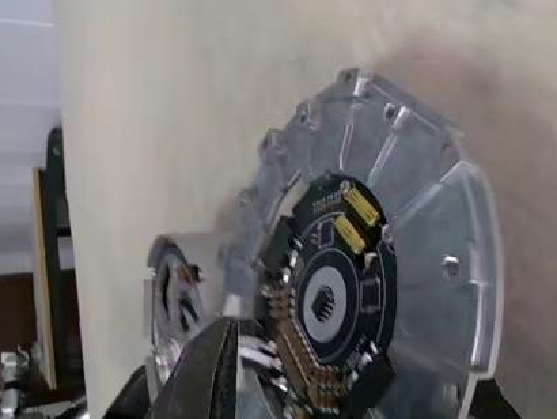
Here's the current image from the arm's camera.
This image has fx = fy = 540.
Work out which of the spot at pixel (194, 82) and the spot at pixel (374, 101) is closer to the camera.
the spot at pixel (374, 101)
distance camera the spot at pixel (508, 97)
I need it in centimetres. No need to be exact. Write numbers in words.
ten centimetres
What depth does the camera see the spot at pixel (254, 0) at, in centimetres? No need to be exact. Write numbers in words.
eighteen centimetres
What is the depth value of the spot at pixel (371, 389), in centimetres? No need to be exact. Write numbers in words.
eight centimetres
